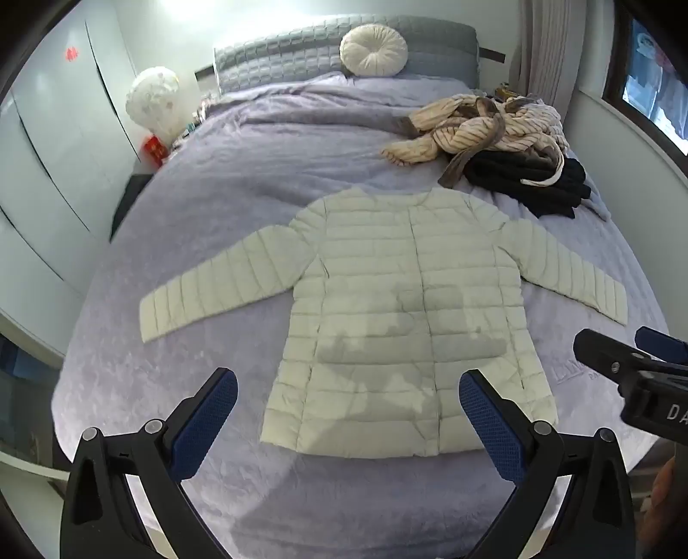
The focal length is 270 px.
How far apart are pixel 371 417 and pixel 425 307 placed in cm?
19.1

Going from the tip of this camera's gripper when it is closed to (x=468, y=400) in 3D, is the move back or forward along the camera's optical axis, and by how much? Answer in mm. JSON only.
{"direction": "back", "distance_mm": 30}

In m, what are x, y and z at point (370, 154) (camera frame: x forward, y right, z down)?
(0.751, 0.082, -0.431)

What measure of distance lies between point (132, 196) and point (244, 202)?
1.313m

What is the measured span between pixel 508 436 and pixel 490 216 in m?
0.553

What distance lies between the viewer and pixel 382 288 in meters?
0.445

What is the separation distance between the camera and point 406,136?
32.34 inches

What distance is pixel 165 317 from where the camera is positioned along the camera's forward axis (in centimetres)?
46.9

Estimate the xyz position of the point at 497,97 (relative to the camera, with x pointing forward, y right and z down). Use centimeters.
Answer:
(131.0, 111.4, -141.8)

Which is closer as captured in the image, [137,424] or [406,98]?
[137,424]

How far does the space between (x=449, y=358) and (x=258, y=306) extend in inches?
13.41

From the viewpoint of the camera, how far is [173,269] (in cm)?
54.8

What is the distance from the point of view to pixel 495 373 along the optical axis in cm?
33.8

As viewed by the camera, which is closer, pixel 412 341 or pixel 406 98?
pixel 412 341

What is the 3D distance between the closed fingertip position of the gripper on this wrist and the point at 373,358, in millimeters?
255

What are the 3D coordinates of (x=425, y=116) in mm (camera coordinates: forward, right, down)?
(706, 265, -577)

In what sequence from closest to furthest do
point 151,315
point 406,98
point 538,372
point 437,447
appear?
point 437,447
point 538,372
point 151,315
point 406,98

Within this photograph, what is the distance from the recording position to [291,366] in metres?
0.381

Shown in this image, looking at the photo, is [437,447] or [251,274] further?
[251,274]

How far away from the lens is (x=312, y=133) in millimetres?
888

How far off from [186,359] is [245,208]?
1.355 ft

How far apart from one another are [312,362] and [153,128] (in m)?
2.125

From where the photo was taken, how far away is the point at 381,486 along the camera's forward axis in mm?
280

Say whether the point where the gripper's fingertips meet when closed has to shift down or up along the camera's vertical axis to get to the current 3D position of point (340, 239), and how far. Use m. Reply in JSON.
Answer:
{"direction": "up", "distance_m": 0.139}

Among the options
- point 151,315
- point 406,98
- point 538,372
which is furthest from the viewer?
point 406,98

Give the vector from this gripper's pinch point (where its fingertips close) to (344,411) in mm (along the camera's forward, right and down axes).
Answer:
(201, 0, 125)

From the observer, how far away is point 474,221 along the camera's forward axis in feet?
1.644
